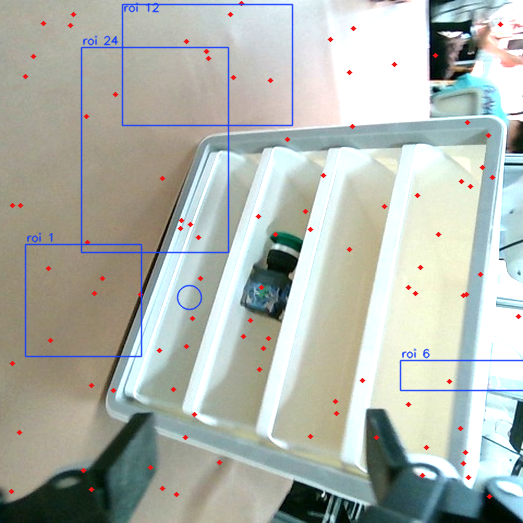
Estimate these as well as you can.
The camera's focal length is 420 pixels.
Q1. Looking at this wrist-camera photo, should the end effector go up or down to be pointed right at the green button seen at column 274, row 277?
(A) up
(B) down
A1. (A)

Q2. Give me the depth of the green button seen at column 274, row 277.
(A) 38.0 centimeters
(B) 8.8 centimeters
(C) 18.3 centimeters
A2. (A)

